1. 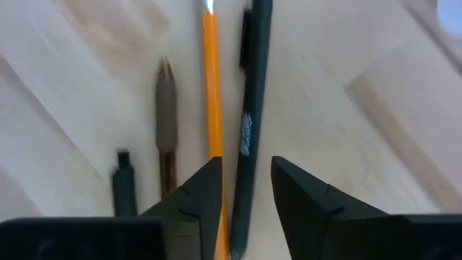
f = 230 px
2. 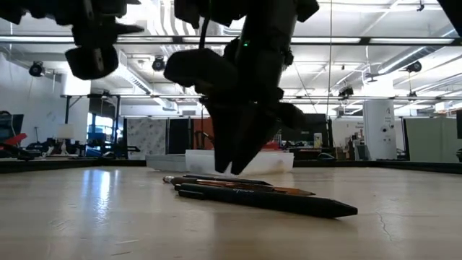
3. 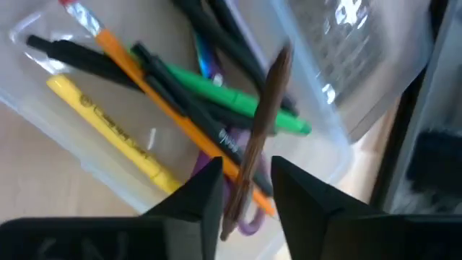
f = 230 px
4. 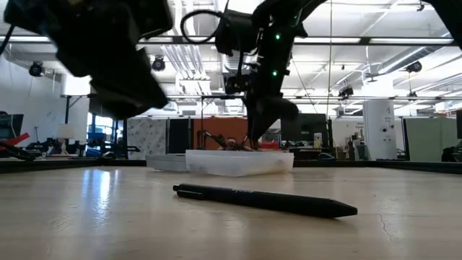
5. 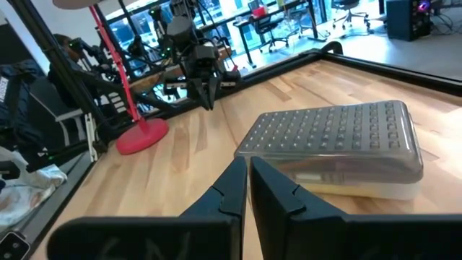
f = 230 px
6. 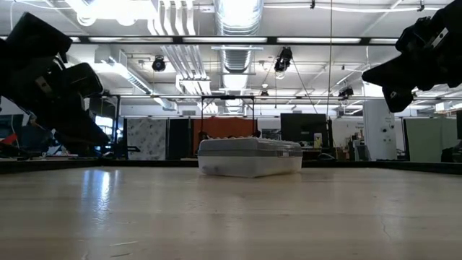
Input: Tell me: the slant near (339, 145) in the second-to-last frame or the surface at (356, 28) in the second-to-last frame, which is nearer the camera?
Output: the slant near (339, 145) in the second-to-last frame
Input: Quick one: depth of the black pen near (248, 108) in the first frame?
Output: approximately 116 mm
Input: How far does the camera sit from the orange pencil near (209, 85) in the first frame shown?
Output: approximately 120 mm
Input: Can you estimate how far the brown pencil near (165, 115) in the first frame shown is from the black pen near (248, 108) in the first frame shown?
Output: approximately 43 mm
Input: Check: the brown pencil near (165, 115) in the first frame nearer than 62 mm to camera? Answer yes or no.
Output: no
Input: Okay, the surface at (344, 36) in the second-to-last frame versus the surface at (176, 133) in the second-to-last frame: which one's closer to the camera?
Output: the surface at (176, 133) in the second-to-last frame
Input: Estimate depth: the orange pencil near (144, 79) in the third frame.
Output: approximately 128 mm
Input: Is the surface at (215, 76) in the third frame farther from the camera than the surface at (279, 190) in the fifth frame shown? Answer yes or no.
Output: yes
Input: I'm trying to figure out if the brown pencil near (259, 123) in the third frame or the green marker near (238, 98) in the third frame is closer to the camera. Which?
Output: the brown pencil
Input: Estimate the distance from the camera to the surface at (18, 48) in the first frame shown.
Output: approximately 132 mm
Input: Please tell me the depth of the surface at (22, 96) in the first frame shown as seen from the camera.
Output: approximately 136 mm
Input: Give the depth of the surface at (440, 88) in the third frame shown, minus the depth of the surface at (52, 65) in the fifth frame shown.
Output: -353 mm
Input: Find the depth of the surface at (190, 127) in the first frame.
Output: approximately 128 mm
